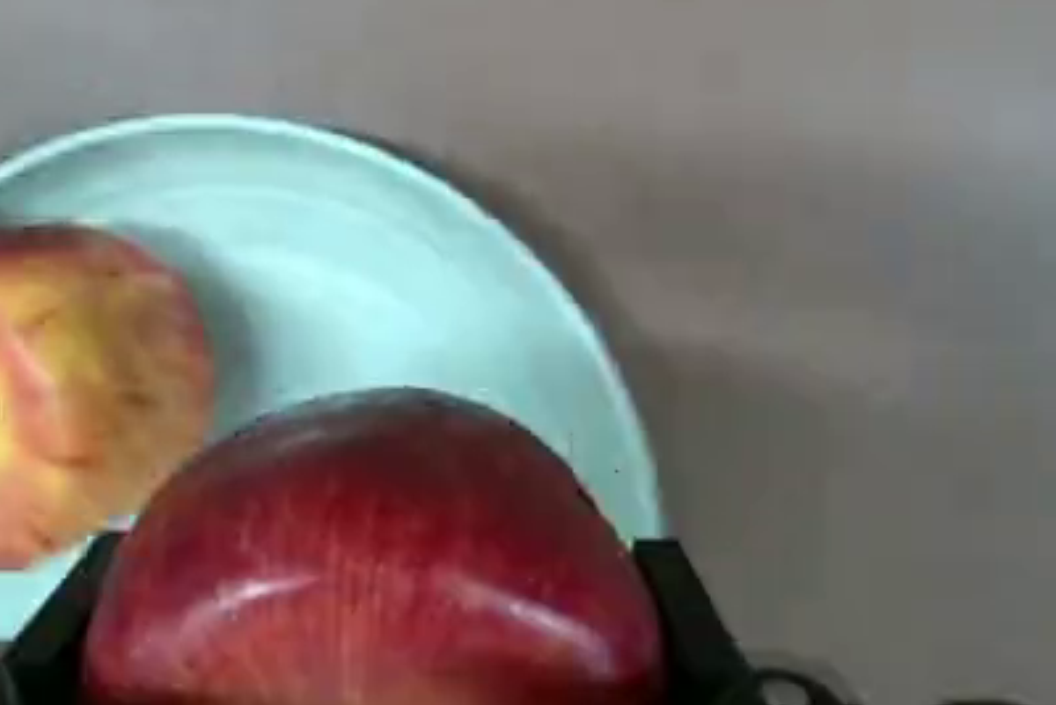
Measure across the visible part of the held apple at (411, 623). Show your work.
True size ≈ 6.4 cm
Edges: (91, 623), (658, 623)
Apparent size = 658 - 91 = 567 px
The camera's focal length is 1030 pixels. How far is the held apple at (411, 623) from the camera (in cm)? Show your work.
Depth = focal length · true size / apparent size = 1030 · 6.4 / 567 = 11.6 cm
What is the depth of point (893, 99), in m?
0.236
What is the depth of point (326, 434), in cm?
12.7
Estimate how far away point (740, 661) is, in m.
0.108
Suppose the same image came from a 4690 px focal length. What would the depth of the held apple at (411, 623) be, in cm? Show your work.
Depth = focal length · true size / apparent size = 4690 · 6.4 / 567 = 52.9 cm
